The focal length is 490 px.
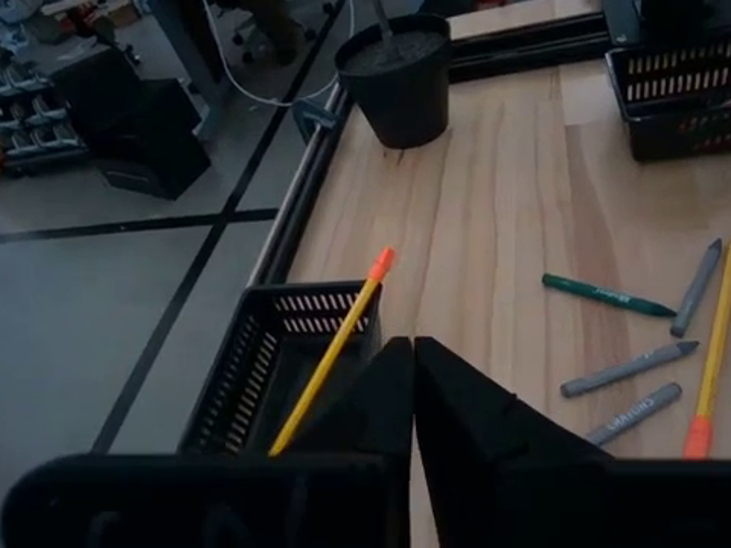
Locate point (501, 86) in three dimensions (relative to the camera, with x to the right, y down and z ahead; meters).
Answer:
(0.155, -0.214, 0.560)

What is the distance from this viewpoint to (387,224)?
0.461 metres

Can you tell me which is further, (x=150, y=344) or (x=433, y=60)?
(x=150, y=344)

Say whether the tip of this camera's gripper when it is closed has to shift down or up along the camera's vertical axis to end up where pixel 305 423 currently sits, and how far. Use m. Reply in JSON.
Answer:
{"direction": "down", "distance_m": 0.084}

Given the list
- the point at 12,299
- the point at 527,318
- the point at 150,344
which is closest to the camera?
the point at 527,318

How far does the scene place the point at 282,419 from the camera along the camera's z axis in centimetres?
35.4

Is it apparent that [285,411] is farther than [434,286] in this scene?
No

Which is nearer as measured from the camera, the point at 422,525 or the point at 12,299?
the point at 422,525

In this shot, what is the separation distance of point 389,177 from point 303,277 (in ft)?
0.473

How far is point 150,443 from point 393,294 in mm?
1307

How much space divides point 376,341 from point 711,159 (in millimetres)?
313

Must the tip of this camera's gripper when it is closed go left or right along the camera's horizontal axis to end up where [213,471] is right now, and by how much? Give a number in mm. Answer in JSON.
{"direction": "left", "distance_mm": 23}

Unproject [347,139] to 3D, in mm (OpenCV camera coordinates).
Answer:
(-20, -158, 581)

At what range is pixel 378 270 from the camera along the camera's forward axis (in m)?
0.335

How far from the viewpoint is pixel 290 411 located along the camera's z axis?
35.6 centimetres

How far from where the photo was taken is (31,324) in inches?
78.70

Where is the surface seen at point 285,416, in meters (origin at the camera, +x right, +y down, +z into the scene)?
(-0.058, 0.103, 0.355)

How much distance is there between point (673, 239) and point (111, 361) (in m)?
1.787

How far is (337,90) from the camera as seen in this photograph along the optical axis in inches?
24.62

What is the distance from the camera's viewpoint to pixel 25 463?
59.91 inches

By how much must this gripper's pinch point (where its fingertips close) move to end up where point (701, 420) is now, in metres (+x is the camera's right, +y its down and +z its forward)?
(0.173, 0.061, 0.156)

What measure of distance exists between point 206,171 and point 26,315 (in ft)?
3.274

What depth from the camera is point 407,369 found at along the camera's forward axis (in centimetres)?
8.7

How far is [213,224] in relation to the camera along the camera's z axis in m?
2.094

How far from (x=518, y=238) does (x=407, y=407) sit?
0.355 metres

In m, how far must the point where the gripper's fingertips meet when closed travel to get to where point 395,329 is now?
0.271

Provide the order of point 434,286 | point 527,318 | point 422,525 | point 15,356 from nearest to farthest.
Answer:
point 422,525, point 527,318, point 434,286, point 15,356
